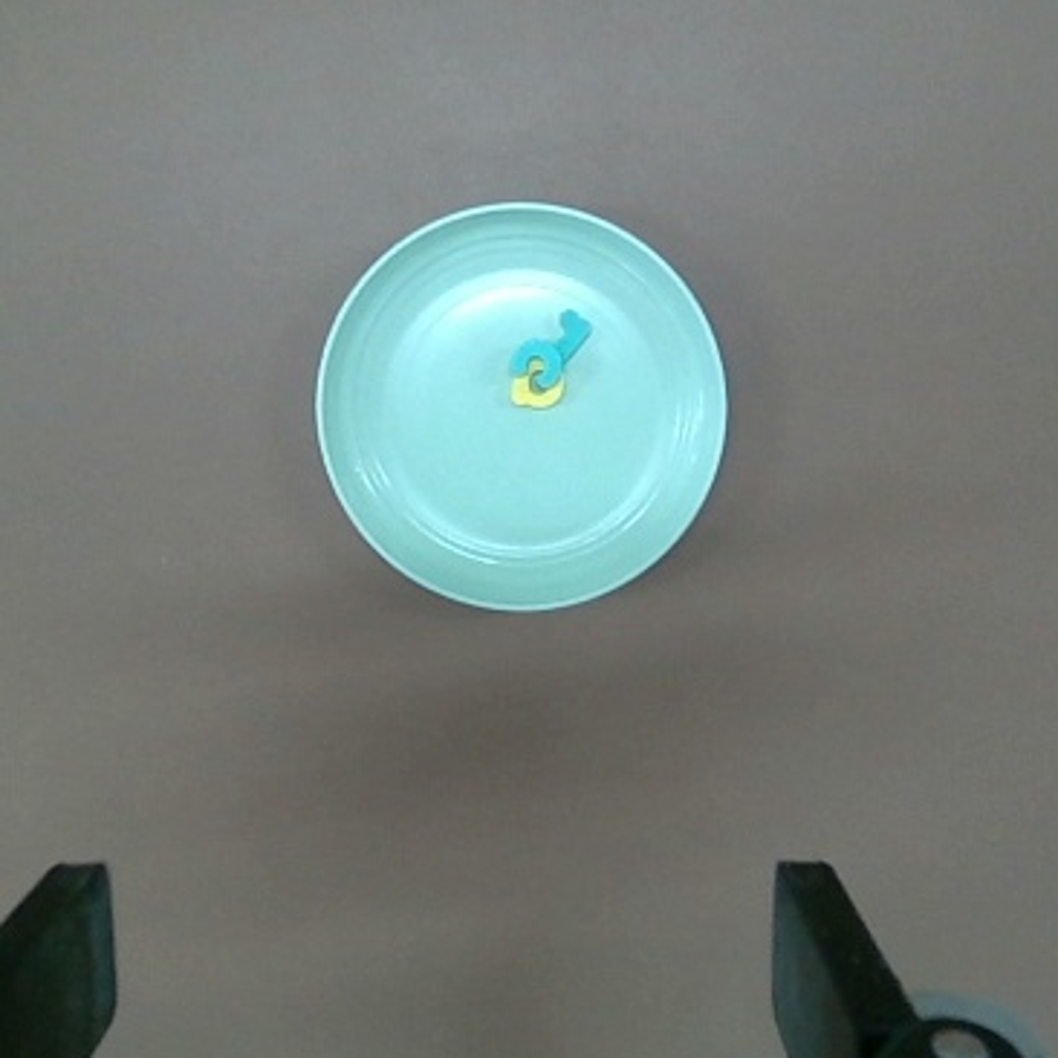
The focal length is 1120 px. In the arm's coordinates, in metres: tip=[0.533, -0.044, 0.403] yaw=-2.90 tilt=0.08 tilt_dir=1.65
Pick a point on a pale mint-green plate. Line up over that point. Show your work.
Pale mint-green plate: at (504, 507)
Where the gripper would land: (508, 451)
Gap right in the image: about -0.002 m
Gap up in the image: about -0.027 m
Image right, in the arm's axes = (cos(yaw), sin(yaw)) = (cos(-2.90), sin(-2.90)) = (-0.971, -0.239)
Image up, in the arm's axes = (-sin(yaw), cos(yaw)) = (0.239, -0.971)
Move = gap right * image right + gap up * image up = -0.002 * (-0.971, -0.239) + (-0.027) * (0.239, -0.971) = (-0.005, 0.027) m
New position = tip + move = (0.533, -0.044) + (-0.005, 0.027) = (0.528, -0.017) m
Distance to move = sqrt((-0.005)^2 + 0.027^2) = 0.027 m
Lined up before the move (within 0.02 m)? 0.027 >= 0.02, so no
